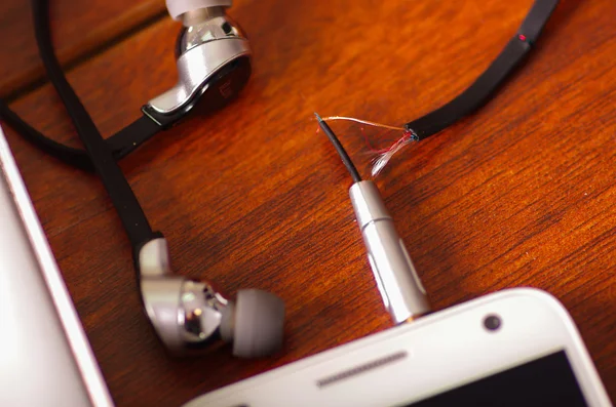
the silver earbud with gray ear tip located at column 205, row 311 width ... 1.2 centimeters
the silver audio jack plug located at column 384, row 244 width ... 0.6 centimeters
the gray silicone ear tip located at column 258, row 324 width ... 1.1 centimeters
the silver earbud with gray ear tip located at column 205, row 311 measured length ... 2.7 centimeters
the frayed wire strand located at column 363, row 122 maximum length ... 1.7 centimeters
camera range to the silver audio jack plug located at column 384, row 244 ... 16.6 centimeters
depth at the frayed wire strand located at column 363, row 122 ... 18.9 centimeters
